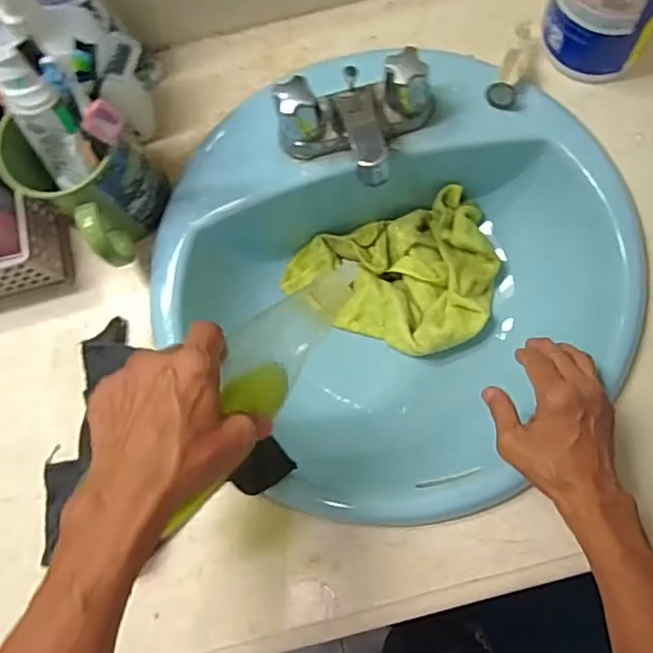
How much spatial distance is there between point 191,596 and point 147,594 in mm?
38

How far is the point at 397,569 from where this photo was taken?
1.652ft

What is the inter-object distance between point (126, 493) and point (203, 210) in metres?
0.336

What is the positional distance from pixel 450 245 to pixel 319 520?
323 mm

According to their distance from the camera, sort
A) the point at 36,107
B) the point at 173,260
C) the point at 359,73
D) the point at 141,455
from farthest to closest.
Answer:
the point at 173,260 → the point at 359,73 → the point at 36,107 → the point at 141,455

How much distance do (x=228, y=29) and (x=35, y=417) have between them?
0.445 meters

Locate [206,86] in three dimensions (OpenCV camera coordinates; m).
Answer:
(-0.119, -0.250, 0.646)

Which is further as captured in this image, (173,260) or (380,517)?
(173,260)

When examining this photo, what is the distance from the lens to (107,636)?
313 millimetres

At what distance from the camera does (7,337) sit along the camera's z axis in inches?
24.19

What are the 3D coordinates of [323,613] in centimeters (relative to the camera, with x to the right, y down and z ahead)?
(0.1, 25.0, 50.7)

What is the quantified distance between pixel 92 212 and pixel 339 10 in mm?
346

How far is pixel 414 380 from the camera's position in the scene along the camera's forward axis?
0.651m

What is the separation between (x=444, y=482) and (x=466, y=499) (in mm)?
25

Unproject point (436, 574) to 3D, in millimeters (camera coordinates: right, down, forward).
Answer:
(98, 216, 494)

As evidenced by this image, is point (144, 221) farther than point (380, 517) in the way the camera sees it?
Yes

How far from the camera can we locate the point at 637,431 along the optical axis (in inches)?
19.49

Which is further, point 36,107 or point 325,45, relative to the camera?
point 325,45

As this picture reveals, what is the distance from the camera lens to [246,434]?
1.227 feet

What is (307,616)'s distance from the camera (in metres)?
0.510

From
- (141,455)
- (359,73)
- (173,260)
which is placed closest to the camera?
(141,455)

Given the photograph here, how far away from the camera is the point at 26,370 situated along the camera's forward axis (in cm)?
60.3

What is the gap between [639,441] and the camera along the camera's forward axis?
492mm
